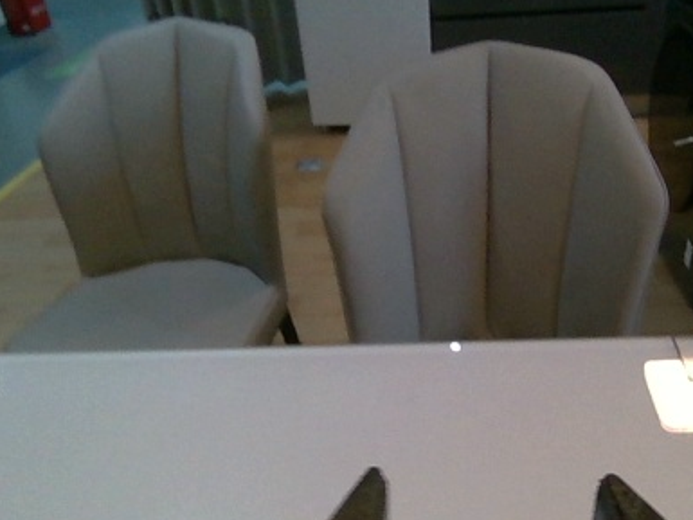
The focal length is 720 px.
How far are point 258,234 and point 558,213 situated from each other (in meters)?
0.65

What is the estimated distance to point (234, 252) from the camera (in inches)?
59.36

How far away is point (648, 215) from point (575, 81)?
0.679 ft

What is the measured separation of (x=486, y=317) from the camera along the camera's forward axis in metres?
1.12

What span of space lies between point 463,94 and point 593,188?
0.22 m

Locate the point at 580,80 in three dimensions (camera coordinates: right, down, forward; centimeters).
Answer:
(31.9, -24.4, 97.2)

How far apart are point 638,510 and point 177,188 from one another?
1.43 metres

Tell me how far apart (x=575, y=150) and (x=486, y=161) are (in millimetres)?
123

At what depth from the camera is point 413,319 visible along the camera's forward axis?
3.530 ft

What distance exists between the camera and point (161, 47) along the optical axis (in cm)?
136.8

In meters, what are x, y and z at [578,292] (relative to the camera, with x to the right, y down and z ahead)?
(0.342, 0.047, 1.028)

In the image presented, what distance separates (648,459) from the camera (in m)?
0.58

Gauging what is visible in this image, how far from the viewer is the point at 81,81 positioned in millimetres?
1396

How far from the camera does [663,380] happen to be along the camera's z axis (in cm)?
66.6

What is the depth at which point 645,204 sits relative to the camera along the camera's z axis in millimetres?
944

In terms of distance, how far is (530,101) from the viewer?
0.99m

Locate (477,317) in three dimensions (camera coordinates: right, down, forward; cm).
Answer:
(20.7, 9.0, 110.7)

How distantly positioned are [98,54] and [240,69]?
28.3 cm
